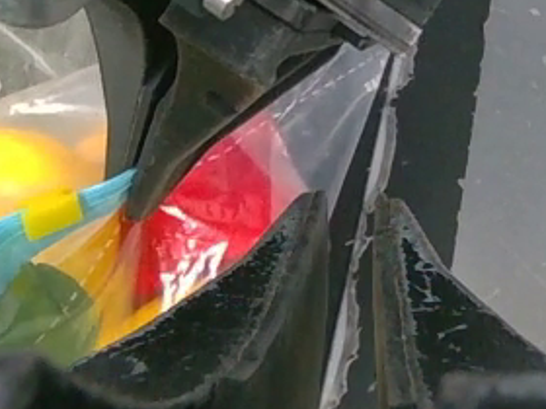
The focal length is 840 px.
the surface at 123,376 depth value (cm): 7.7
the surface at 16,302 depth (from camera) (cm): 21.8
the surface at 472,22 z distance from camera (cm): 49.8
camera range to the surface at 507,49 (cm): 49.9
